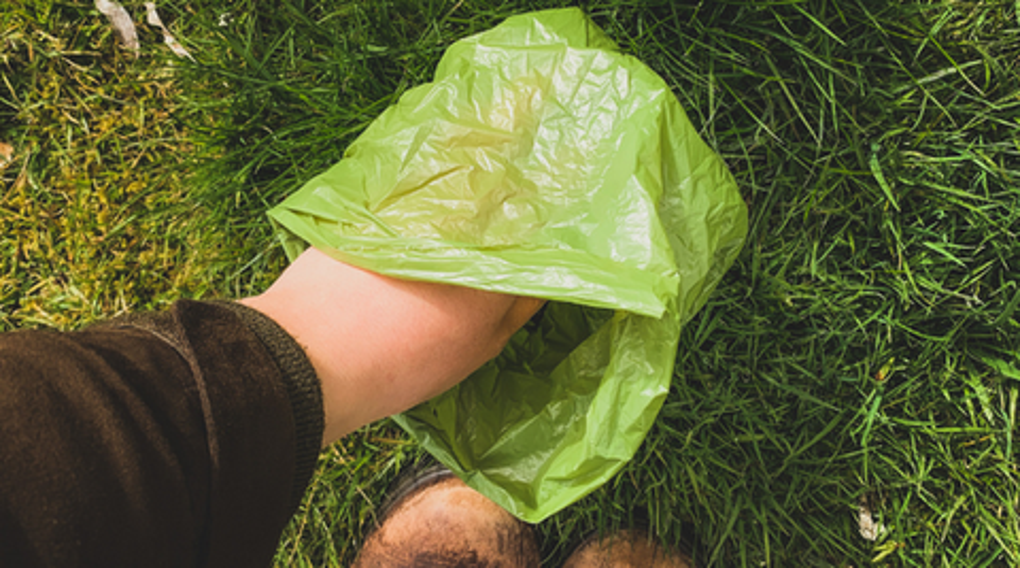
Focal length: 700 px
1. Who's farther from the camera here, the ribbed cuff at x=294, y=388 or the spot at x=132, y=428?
ribbed cuff at x=294, y=388
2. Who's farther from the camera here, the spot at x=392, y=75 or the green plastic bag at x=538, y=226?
spot at x=392, y=75
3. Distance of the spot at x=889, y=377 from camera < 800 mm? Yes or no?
Yes.
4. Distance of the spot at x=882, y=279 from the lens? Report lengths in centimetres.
45
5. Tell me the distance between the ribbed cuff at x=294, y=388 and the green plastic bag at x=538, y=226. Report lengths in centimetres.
16
